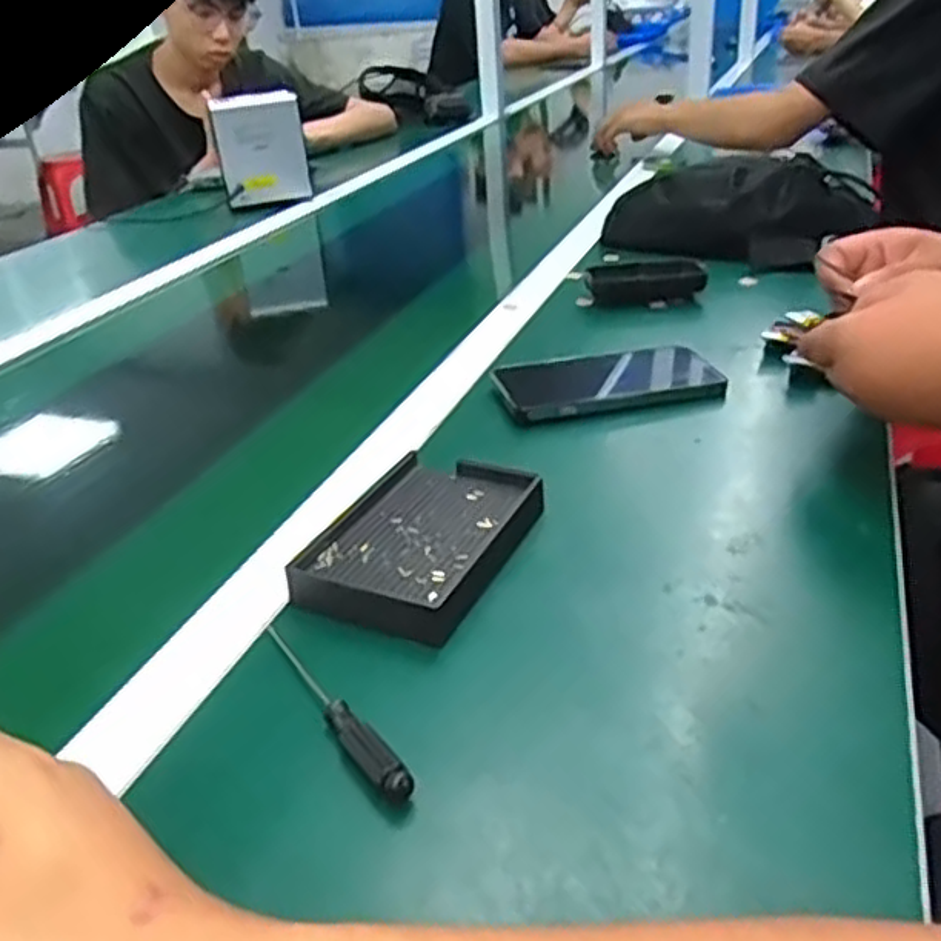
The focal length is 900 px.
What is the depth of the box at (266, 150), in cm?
127.5
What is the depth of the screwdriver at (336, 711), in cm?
39.5
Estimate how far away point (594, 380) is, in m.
0.660
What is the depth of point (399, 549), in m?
0.480
